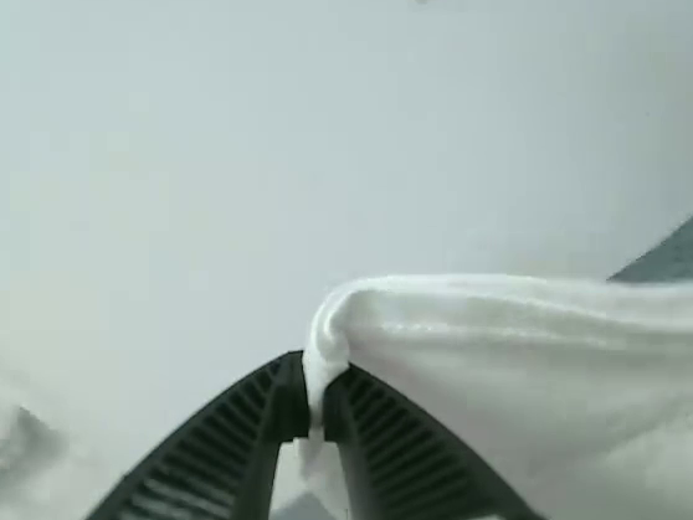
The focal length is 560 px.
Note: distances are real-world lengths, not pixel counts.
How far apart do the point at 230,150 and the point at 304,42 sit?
0.111 metres

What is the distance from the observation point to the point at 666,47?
519mm

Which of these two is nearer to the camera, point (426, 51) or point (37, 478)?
point (426, 51)

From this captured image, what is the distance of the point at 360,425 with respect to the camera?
107 millimetres

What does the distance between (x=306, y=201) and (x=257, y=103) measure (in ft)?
0.310

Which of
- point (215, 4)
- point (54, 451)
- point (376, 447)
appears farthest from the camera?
point (54, 451)

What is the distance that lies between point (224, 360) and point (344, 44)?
0.315 meters

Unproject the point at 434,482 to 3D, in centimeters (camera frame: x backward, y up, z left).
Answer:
(-9.0, -3.6, -1.4)

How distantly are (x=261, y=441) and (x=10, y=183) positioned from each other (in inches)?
18.41

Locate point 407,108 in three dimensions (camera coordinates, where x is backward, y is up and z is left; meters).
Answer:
(-0.503, 0.135, -0.055)

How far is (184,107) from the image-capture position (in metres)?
0.478

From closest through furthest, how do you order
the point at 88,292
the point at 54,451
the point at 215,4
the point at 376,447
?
the point at 376,447
the point at 215,4
the point at 88,292
the point at 54,451

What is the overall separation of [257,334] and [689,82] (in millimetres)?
477

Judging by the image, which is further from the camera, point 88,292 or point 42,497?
point 42,497

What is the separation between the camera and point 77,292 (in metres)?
0.502

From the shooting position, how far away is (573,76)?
51.5 centimetres

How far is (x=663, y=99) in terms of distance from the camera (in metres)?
0.536

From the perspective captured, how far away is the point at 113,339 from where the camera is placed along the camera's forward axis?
0.522m

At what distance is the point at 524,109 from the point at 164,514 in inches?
19.97

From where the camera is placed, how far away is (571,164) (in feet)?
1.785

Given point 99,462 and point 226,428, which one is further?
point 99,462

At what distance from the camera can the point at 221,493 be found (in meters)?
0.088

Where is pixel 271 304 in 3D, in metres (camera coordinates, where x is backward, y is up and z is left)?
(-0.540, -0.043, 0.073)
